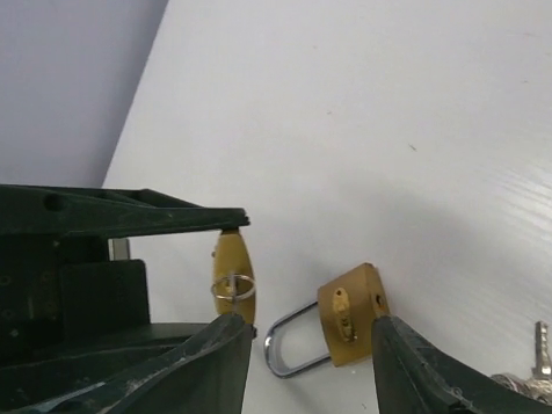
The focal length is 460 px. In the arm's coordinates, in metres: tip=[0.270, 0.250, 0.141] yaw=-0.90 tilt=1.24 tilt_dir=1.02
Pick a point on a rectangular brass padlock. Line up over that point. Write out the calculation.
Rectangular brass padlock: pixel (355, 299)
Going straight down, the gripper lands at: (487, 341)
Gap right in the picture ≈ -0.077 m
Gap up in the picture ≈ 0.029 m
Picture right, in the arm's axes = (cos(yaw), sin(yaw)) = (cos(-0.90), sin(-0.90)) = (0.622, -0.783)
Picture up, in the arm's axes = (-sin(yaw), cos(yaw)) = (0.783, 0.622)
Move = gap right × picture right + gap up × picture up = -0.077 × (0.622, -0.783) + 0.029 × (0.783, 0.622) = (-0.025, 0.078) m
Goal = tip + move = (0.270, 0.250) + (-0.025, 0.078) = (0.245, 0.328) m
Length of the move = √((-0.025)² + 0.078²) = 0.082 m
Lined up before the move (within 0.02 m)? 0.082 ≥ 0.02, so no
